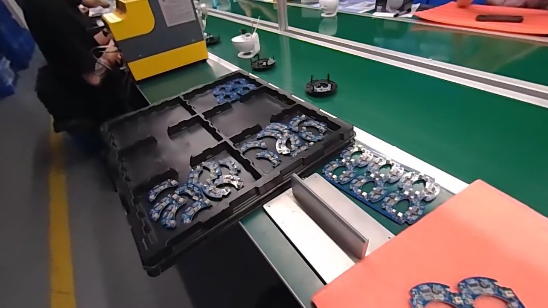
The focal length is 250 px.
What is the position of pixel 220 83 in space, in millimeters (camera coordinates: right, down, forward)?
(-190, -249, 879)

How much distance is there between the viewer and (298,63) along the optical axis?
1.50m

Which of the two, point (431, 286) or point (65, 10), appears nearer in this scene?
point (431, 286)

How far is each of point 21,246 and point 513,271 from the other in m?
1.97

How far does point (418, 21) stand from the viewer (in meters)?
1.31

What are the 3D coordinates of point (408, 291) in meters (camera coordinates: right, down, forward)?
(0.185, 0.189, 0.340)

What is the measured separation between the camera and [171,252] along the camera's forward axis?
0.42 metres

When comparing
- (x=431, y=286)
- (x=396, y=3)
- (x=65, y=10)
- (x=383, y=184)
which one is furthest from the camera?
(x=396, y=3)

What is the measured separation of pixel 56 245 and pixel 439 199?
1.62m

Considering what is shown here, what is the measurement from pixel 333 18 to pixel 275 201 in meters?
1.49

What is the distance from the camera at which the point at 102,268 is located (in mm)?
1167

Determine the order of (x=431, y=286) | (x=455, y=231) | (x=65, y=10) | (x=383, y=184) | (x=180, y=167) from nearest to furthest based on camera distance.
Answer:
(x=431, y=286) → (x=455, y=231) → (x=383, y=184) → (x=180, y=167) → (x=65, y=10)

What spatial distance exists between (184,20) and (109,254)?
1127mm

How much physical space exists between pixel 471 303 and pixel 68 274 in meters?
1.51

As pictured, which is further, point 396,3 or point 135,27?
point 396,3

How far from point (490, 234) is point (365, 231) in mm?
190

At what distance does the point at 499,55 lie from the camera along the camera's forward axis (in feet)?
4.03

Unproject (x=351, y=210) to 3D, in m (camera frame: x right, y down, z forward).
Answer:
(0.138, 0.101, 0.440)

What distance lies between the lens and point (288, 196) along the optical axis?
0.50 metres

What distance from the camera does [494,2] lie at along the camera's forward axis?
4.390 ft

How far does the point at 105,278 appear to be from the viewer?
1.13m

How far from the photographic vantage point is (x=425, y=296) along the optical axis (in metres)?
0.33

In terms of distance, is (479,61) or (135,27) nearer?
(135,27)
